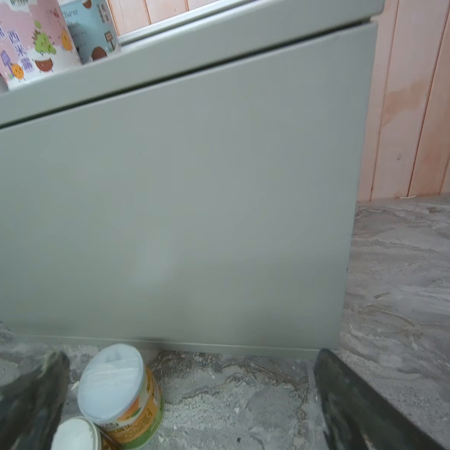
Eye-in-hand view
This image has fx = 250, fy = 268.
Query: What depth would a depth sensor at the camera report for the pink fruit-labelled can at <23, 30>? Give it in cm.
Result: 20.8 centimetres
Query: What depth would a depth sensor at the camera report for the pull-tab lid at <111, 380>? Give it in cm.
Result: 27.3 centimetres
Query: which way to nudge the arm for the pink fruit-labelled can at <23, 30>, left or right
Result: left
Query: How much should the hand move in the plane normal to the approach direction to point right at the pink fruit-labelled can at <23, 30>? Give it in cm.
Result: left 13.4 centimetres, then up 12.6 centimetres
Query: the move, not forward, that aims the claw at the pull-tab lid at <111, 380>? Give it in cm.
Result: left 8.3 centimetres, then down 18.1 centimetres
